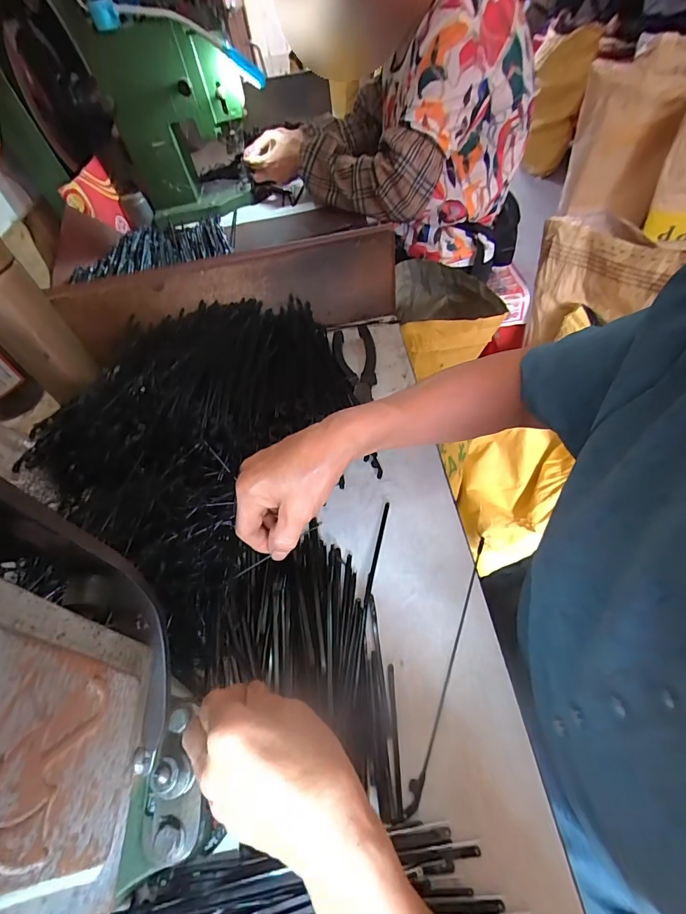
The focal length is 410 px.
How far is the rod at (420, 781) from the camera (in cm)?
30.9
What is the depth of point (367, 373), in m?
0.492
